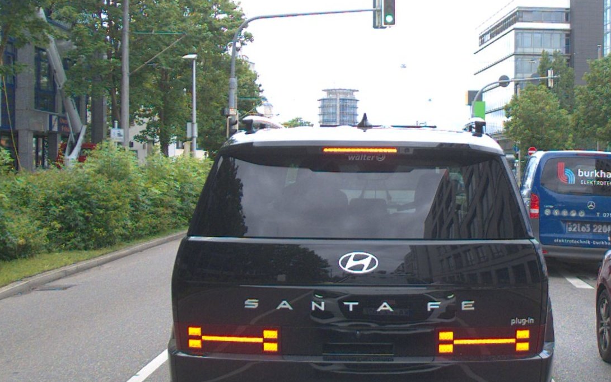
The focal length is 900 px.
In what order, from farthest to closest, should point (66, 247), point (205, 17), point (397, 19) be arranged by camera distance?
point (205, 17) > point (397, 19) > point (66, 247)

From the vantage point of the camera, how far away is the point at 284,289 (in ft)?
12.3

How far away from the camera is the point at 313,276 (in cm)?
369

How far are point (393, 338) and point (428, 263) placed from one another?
0.32m

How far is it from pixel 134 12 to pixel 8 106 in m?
6.76

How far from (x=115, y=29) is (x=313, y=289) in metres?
40.8

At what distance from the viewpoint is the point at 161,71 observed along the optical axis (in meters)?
42.7

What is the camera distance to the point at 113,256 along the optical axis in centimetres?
1643

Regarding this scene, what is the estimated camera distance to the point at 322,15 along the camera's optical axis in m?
27.1

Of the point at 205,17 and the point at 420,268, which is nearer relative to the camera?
the point at 420,268

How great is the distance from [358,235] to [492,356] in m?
0.73

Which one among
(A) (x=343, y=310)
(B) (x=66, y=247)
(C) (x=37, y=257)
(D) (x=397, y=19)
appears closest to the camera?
(A) (x=343, y=310)

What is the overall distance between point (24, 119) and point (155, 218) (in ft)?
82.1

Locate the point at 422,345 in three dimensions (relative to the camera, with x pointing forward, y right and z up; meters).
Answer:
(3.67, 0.48, -0.60)

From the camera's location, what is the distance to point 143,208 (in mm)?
19206

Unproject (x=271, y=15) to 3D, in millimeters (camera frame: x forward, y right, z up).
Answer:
(27457, -1000, 5050)

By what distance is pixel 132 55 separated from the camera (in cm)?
4375

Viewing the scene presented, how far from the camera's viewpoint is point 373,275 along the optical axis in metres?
3.65

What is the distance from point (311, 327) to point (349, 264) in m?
0.29

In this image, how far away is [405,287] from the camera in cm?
375

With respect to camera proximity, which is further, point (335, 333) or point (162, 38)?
point (162, 38)

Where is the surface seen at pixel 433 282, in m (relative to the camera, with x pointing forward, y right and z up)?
(3.77, 0.53, -0.37)

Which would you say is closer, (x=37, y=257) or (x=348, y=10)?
(x=37, y=257)
